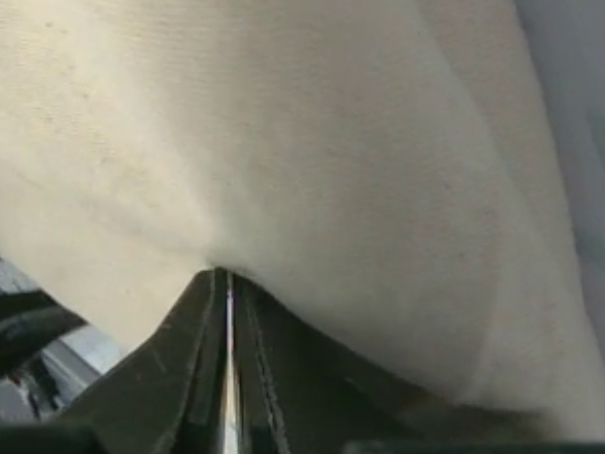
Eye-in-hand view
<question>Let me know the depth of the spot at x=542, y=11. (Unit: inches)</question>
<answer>roughly 4.4 in</answer>
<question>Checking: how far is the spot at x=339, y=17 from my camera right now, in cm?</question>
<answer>roughly 9.9 cm</answer>
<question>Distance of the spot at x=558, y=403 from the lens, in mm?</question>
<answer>roughly 127 mm</answer>
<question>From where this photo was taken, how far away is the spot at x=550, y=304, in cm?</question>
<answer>roughly 11.9 cm</answer>
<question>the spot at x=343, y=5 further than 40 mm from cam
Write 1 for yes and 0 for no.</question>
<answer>1</answer>
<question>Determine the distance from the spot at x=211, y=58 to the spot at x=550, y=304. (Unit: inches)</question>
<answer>roughly 2.3 in</answer>
